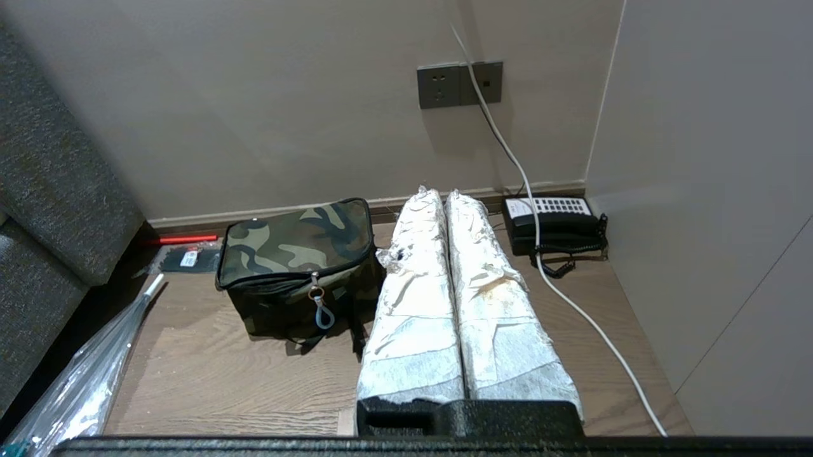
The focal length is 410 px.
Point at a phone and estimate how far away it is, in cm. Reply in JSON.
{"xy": [571, 229], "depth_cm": 93.2}
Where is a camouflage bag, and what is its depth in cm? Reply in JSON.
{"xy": [300, 271], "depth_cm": 77.7}
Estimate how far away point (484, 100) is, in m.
0.875
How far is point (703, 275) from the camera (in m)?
0.612
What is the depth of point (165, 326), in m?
0.930
